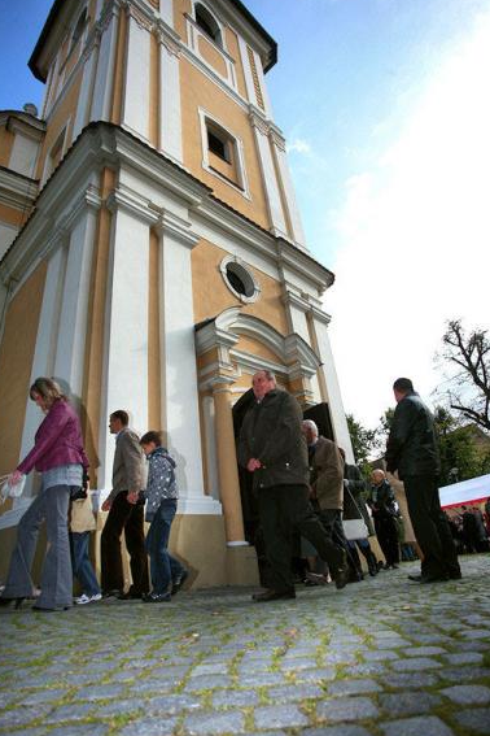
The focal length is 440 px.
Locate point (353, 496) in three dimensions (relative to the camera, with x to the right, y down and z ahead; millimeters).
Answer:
(1479, 1756, 5984)

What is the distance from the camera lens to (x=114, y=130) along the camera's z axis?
743 cm

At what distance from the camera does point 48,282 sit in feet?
25.8

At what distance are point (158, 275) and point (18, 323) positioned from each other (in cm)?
365

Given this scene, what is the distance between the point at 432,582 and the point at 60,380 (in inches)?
195

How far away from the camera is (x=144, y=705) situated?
1.25 metres

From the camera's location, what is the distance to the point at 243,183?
1133 centimetres

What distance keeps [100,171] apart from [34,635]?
23.7ft

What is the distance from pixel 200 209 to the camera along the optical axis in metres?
8.84

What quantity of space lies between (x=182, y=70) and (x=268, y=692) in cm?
1325

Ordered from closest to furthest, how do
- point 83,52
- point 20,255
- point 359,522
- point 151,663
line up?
point 151,663
point 359,522
point 20,255
point 83,52

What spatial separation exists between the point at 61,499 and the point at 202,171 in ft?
28.1

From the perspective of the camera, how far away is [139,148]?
25.1 feet

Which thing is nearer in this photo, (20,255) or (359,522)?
(359,522)

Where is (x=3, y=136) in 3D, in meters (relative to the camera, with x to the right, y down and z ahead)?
(-7.00, -6.68, 12.70)

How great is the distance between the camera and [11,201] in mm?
10666

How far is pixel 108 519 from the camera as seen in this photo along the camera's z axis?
173 inches

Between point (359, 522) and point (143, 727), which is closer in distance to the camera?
point (143, 727)

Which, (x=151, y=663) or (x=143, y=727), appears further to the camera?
(x=151, y=663)

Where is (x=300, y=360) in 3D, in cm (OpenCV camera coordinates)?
(111, -15, 887)

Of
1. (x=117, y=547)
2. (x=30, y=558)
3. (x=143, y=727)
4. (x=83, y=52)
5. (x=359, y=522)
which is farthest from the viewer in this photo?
(x=83, y=52)

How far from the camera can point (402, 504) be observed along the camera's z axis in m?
12.0

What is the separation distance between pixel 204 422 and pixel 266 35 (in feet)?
53.2
